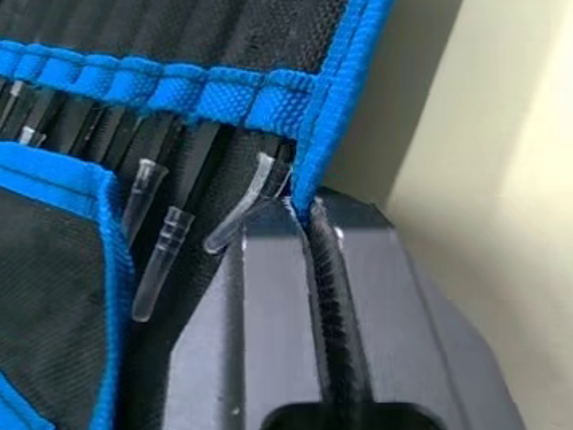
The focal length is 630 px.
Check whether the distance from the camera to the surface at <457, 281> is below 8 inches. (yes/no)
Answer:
yes
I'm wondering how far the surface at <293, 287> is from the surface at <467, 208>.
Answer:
approximately 1.7 inches
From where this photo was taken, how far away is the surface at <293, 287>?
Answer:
approximately 2.8 inches
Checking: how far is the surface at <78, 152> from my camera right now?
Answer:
approximately 6.2 inches
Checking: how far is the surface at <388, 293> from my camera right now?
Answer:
approximately 2.8 inches
